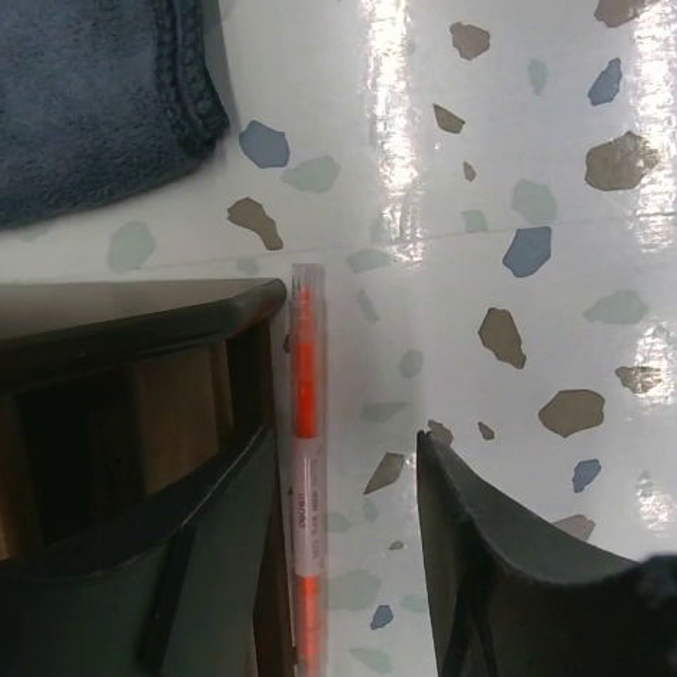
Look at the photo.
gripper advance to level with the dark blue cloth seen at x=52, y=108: 7cm
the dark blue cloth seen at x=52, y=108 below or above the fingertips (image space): above
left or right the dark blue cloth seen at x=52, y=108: left
